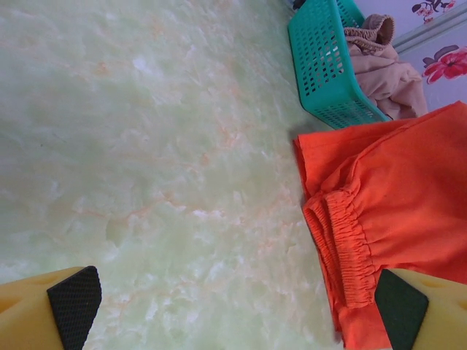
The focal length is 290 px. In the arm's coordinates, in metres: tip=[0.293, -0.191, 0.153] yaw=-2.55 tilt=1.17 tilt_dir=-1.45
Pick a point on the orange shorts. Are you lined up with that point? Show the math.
Orange shorts: pixel (384, 184)
Spot straight below the gripper: (79, 285)
Error right in the image ≈ 0.307 m
Error up in the image ≈ 0.141 m
Image right, in the arm's axes = (cos(yaw), sin(yaw)) = (cos(-2.55), sin(-2.55)) = (-0.830, -0.558)
Image up, in the arm's axes = (-sin(yaw), cos(yaw)) = (0.558, -0.830)
Move = error right × image right + error up × image up = 0.307 × (-0.830, -0.558) + 0.141 × (0.558, -0.830) = (-0.176, -0.288) m
Target = tip + move = (0.293, -0.191) + (-0.176, -0.288) = (0.117, -0.479) m
Length of the move = √((-0.176)² + (-0.288)²) = 0.338 m
Lined up (within 0.02 m)? 0.338 ≥ 0.02, so no
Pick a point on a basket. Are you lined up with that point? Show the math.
Basket: pixel (331, 94)
Spot straight below the gripper: (79, 285)
Error right in the image ≈ 0.280 m
Error up in the image ≈ 0.297 m
Image right, in the arm's axes = (cos(yaw), sin(yaw)) = (cos(-2.55), sin(-2.55)) = (-0.830, -0.558)
Image up, in the arm's axes = (-sin(yaw), cos(yaw)) = (0.558, -0.830)
Move = error right × image right + error up × image up = 0.280 × (-0.830, -0.558) + 0.297 × (0.558, -0.830) = (-0.067, -0.403) m
Target = tip + move = (0.293, -0.191) + (-0.067, -0.403) = (0.226, -0.594) m
Length of the move = √((-0.067)² + (-0.403)²) = 0.409 m
Lined up (within 0.02 m)? 0.409 ≥ 0.02, so no
